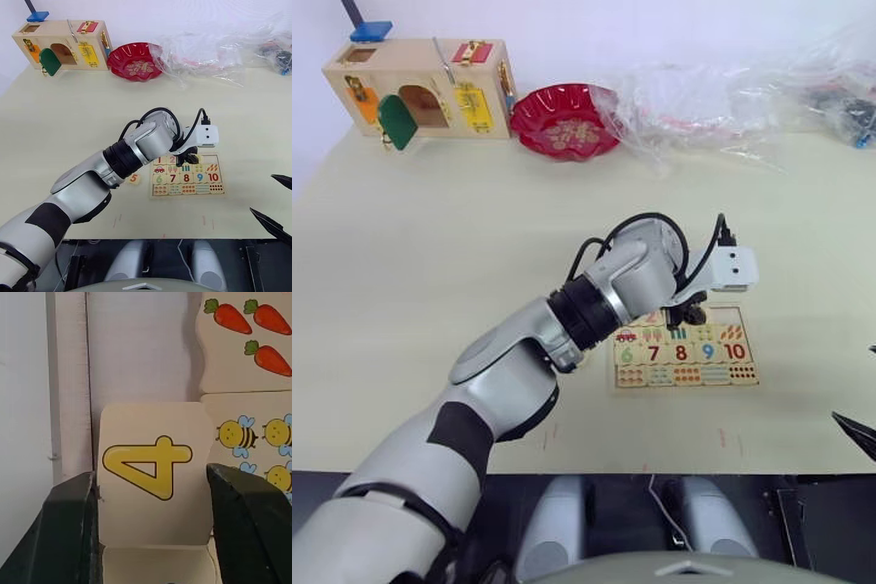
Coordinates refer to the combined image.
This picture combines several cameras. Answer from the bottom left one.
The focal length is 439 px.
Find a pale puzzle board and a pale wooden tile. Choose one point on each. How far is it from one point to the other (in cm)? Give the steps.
Pale puzzle board: pixel (70, 350), depth ≈ 11.7 cm
Pale wooden tile: pixel (151, 485), depth ≈ 10.0 cm
Gap in the image plane ≈ 4.0 cm
Depth gap = 11.7 - 10.0 = 1.7 cm
Total distance = √(gap in the image plane² + depth gap²) = √(4.0² + 1.7²) = 4.3 cm
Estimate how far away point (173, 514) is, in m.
0.099
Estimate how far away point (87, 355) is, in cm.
11.6
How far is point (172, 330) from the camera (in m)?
0.114
